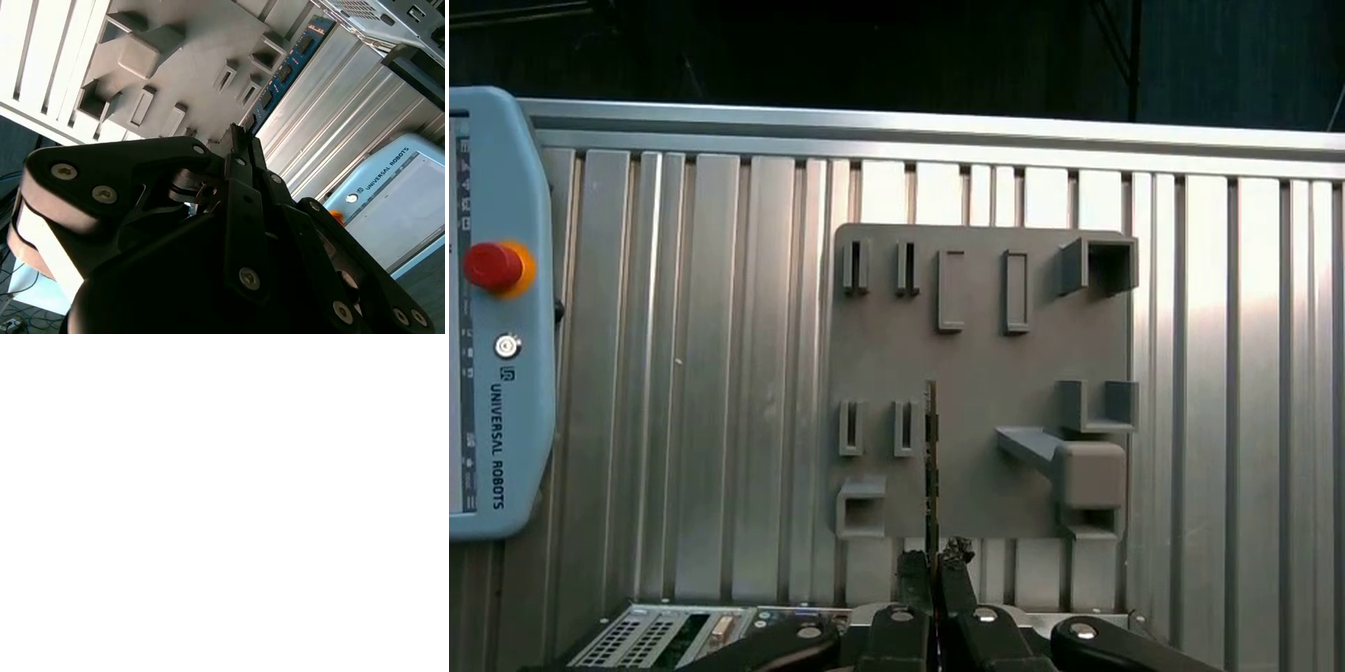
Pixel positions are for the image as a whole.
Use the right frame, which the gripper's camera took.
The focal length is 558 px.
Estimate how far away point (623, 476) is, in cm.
37.9
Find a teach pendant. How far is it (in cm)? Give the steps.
Position in the image: (493, 307)
Opposite edges: (503, 90), (503, 537)
Apparent size = 537 - 90 = 447 px
True size ≈ 28.6 cm
Depth = focal length · true size / apparent size = 558 · 28.6 / 447 = 35.7 cm
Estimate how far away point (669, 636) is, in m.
0.32
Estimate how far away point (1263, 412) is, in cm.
39.5
